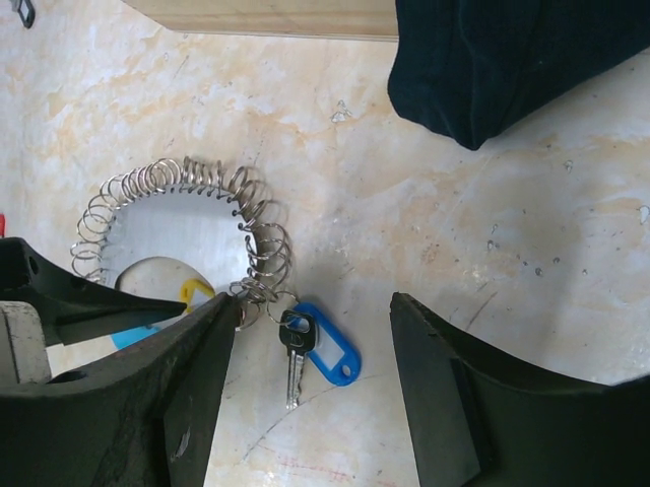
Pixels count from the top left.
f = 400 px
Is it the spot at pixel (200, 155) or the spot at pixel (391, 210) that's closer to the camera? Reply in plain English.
Should be the spot at pixel (391, 210).
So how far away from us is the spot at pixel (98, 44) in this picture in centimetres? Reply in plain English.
It's roughly 34.6 cm from the lens.
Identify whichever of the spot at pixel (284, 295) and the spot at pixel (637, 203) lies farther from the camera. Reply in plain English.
The spot at pixel (284, 295).
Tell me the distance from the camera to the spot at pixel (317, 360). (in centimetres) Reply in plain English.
It's 20.2 cm away.
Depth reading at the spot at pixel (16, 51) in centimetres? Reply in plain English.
Its depth is about 43.8 cm.
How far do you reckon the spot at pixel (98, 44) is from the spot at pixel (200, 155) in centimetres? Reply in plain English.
Estimated: 18.5 cm.
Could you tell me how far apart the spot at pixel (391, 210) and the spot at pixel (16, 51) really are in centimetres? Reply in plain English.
My estimate is 49.2 cm.
